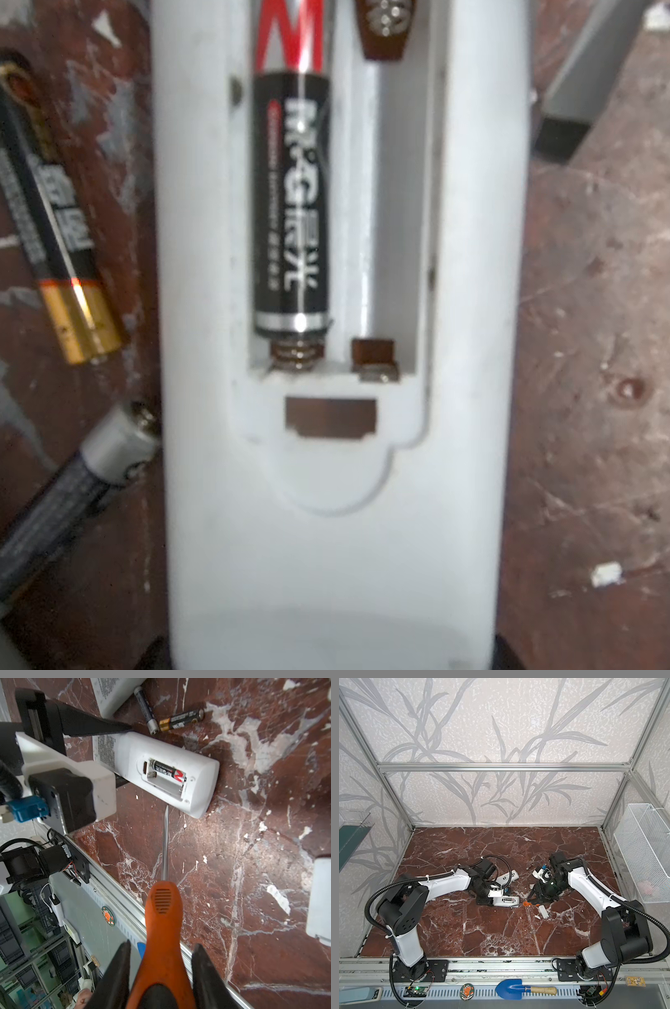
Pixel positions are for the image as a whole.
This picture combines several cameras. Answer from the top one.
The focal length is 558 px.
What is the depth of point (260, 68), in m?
0.066
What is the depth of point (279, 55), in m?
0.065
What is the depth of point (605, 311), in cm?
8.8
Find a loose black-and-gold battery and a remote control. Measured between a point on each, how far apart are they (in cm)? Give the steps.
Loose black-and-gold battery: at (45, 200), depth ≈ 8.0 cm
Remote control: at (332, 630), depth ≈ 7.6 cm
Offset across the image ≈ 7.0 cm
Depth offset = 8.0 - 7.6 = 0.4 cm
Straight-line distance = √(offset across the image² + depth offset²) = √(7.0² + 0.4²) = 7.0 cm
